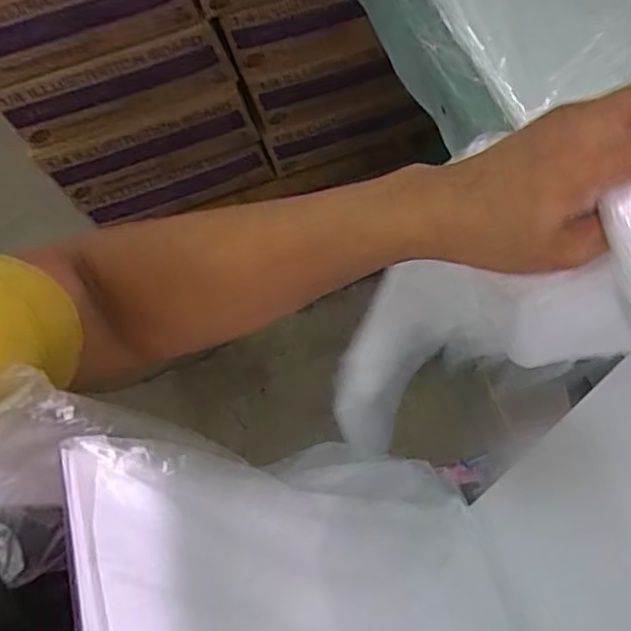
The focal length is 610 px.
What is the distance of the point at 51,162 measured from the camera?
145.4 cm

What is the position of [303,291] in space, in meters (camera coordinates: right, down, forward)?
(0.000, -0.012, 0.315)

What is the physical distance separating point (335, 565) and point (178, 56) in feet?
3.996

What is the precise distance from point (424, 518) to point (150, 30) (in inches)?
45.63

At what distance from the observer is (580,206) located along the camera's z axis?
213 mm

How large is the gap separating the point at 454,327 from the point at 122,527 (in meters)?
0.284

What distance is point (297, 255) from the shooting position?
28.5 centimetres

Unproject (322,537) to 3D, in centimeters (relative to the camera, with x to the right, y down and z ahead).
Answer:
(0.8, 10.6, 30.1)

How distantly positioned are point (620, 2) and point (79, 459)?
0.630 meters

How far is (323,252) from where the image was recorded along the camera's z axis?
27.9cm

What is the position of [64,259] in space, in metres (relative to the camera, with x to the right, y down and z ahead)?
(-0.118, -0.029, 0.349)

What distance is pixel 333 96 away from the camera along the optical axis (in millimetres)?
1342

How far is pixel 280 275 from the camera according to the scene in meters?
0.301

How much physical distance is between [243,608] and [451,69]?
46.3 centimetres

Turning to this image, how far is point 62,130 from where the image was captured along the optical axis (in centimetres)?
138.5

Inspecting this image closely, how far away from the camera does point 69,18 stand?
1.228 m

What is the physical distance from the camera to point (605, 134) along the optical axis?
20.5 centimetres

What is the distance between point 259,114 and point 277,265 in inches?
46.89
